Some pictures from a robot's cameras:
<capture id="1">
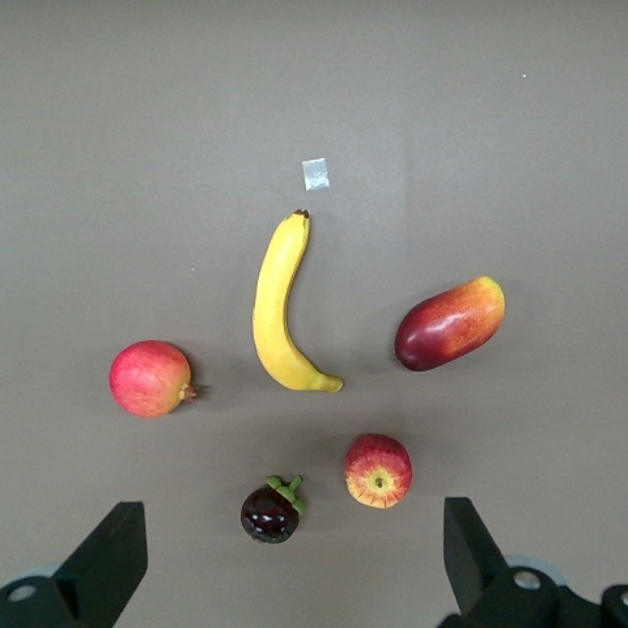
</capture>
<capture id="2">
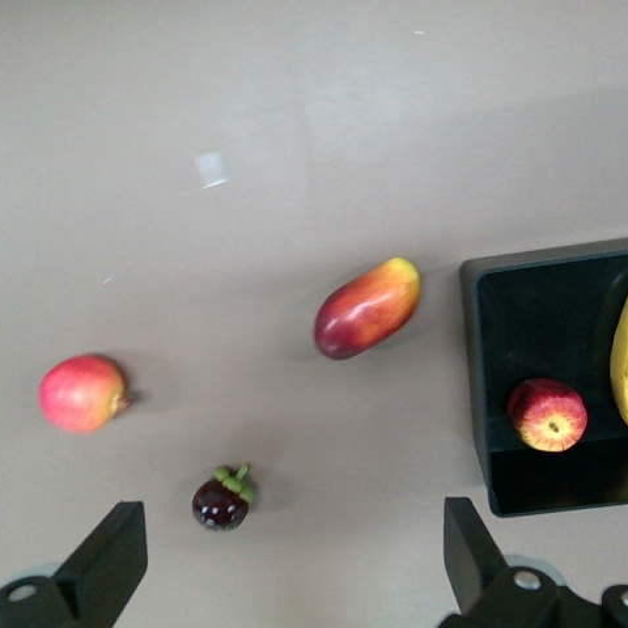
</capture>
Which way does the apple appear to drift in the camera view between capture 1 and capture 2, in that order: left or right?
Right.
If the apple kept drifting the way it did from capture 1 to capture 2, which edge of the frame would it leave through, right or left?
Right.
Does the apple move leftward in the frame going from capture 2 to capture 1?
Yes.
